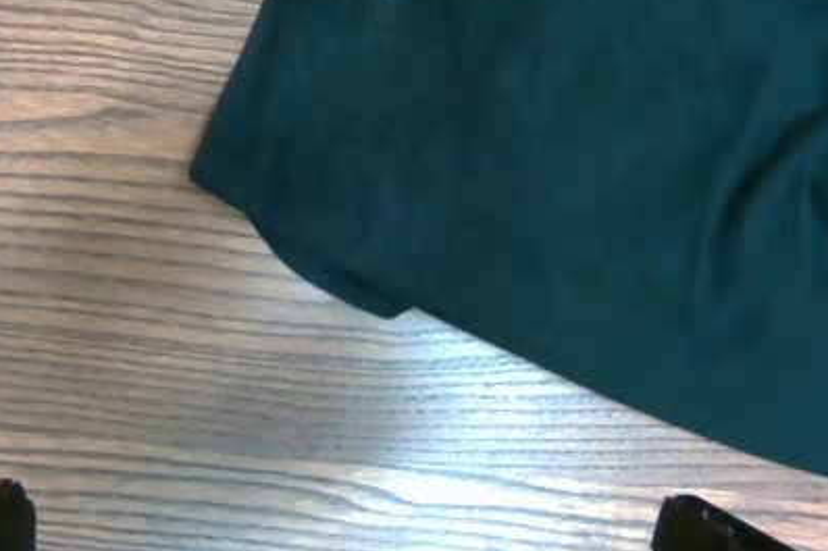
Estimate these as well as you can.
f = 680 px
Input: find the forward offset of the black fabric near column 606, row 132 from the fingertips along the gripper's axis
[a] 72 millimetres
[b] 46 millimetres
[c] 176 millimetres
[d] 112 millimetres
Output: [c]
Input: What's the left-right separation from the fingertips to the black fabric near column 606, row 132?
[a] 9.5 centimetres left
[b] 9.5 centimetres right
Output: [b]
